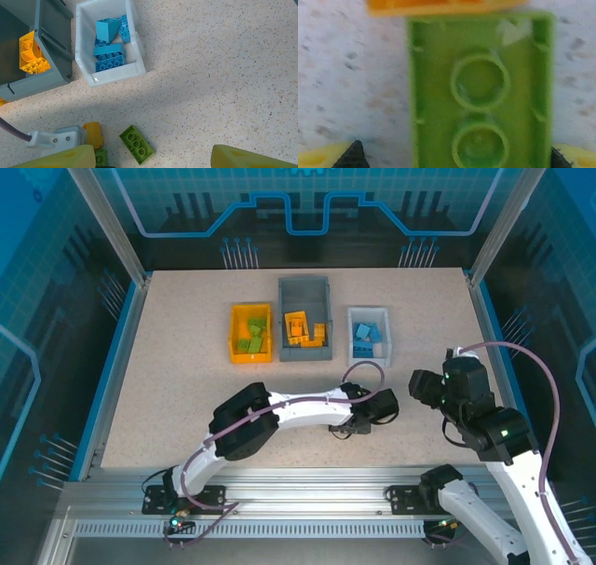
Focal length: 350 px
the lime green lego at (478, 141) horizontal offset from tool tip (cm; positive means right): 0.7
in-hand camera vertical offset from the tool axis to the lime green lego at (478, 141) (cm; use signs: + is up): 1.2
